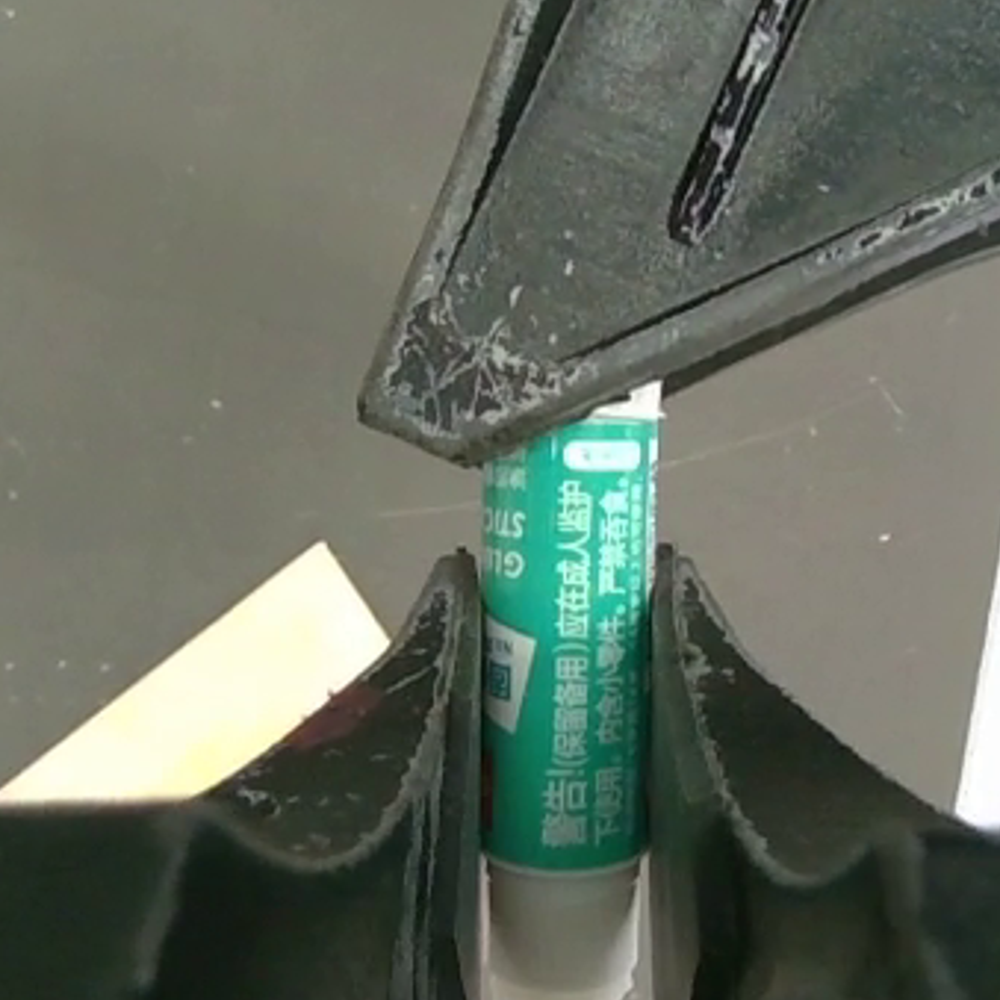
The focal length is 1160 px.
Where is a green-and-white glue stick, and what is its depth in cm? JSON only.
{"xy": [567, 502], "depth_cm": 11.3}
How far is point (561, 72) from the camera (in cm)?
11.0
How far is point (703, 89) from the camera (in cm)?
10.9
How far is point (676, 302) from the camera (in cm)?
10.9
